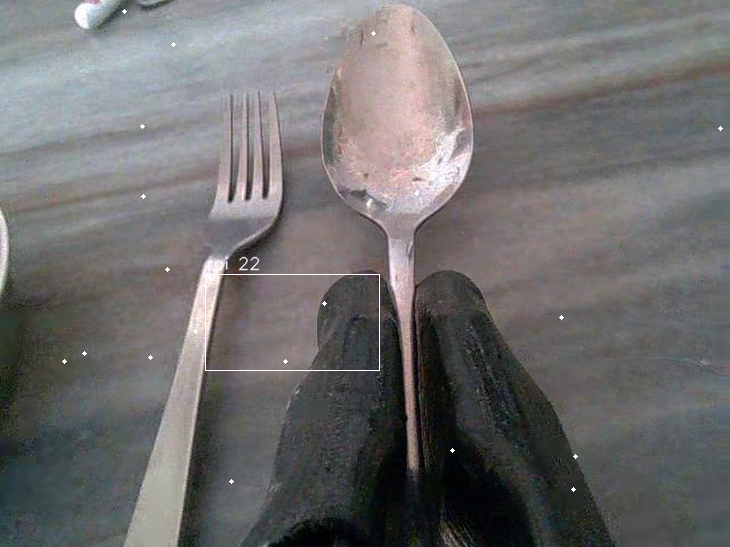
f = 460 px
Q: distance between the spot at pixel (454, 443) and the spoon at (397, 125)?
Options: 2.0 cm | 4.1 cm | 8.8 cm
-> 8.8 cm
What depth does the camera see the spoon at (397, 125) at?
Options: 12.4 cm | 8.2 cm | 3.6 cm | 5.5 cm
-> 12.4 cm
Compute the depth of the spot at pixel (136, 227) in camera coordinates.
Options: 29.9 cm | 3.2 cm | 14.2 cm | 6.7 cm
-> 14.2 cm
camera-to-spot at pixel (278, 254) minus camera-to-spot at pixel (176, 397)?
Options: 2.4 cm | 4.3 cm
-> 2.4 cm
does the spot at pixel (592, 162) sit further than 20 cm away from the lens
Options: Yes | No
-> No
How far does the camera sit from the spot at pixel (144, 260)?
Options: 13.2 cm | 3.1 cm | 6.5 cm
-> 13.2 cm
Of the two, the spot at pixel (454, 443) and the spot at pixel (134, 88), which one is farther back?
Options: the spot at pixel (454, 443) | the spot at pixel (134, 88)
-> the spot at pixel (134, 88)
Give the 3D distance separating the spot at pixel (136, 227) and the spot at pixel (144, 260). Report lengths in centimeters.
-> 1.6 cm.
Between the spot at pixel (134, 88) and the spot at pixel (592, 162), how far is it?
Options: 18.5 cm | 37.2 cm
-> 18.5 cm
